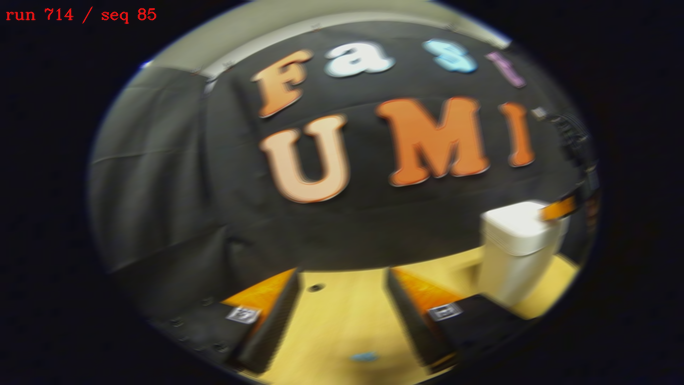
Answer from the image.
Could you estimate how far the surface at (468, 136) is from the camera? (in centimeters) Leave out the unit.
44.6

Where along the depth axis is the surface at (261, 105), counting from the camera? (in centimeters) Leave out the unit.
59.1

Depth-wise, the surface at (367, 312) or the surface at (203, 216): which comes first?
surface at (367, 312)

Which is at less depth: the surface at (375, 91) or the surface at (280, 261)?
surface at (375, 91)

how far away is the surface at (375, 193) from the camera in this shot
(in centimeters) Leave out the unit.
56.6

